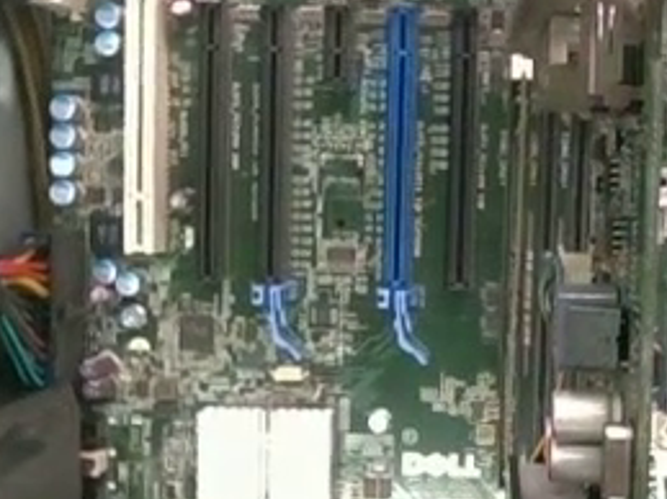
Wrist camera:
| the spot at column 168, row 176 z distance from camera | 34.8 cm |
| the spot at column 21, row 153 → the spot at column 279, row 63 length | 9.0 cm |
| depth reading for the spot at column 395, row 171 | 32.9 cm |
